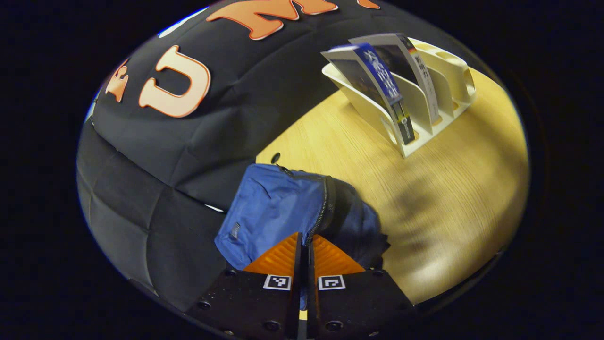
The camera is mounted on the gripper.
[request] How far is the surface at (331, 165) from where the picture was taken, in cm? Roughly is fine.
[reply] Its depth is about 42 cm.
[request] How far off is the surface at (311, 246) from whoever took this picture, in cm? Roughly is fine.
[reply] Its depth is about 11 cm.
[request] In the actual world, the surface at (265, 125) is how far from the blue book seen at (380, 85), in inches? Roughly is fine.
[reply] roughly 22 in
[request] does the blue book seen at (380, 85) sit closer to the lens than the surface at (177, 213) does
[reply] yes
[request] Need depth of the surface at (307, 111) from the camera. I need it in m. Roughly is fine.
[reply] Its depth is about 0.62 m.
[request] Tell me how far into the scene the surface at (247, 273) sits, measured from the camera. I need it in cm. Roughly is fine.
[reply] It's 6 cm away.
